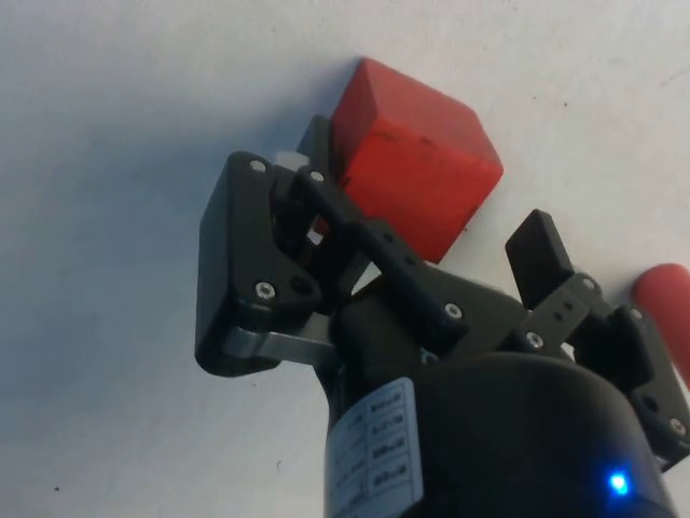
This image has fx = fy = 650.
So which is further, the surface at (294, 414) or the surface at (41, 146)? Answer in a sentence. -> The surface at (294, 414) is farther.
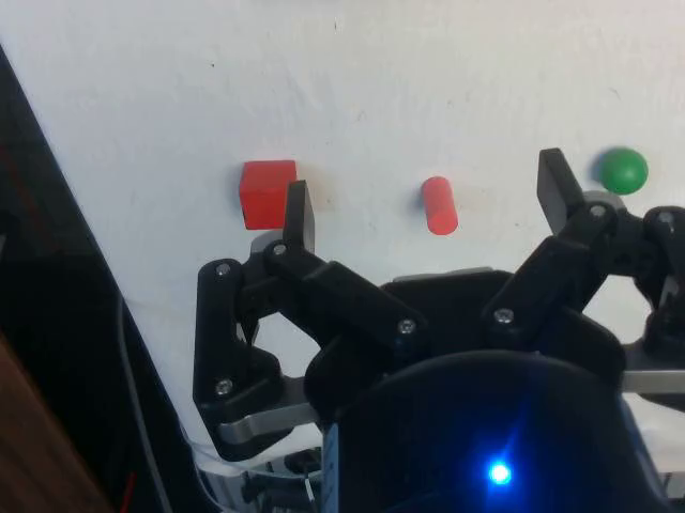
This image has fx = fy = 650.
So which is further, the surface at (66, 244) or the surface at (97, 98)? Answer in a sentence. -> The surface at (66, 244) is farther.
